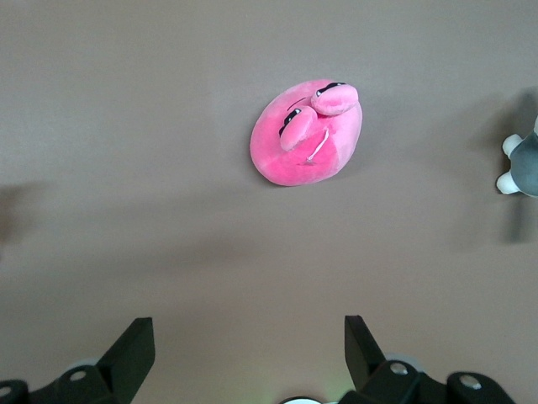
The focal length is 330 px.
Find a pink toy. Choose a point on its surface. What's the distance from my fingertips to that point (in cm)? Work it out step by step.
Where the fingertips would meet: pixel (249, 321), depth ≈ 16.4 cm
Pink toy: pixel (305, 134), depth ≈ 42.8 cm
Ahead = object depth − fingertip depth = 42.8 − 16.4 = 26.4 cm
Right of the fingertips ≈ 5.6 cm
Down from the fingertips ≈ -15.0 cm
Straight-line distance = √(ahead² + right² + down²) = √(26.4² + 5.6² + (-15.0)²) = 30.9 cm
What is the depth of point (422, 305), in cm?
66.8
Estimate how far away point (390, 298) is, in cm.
66.3
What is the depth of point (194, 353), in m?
0.670
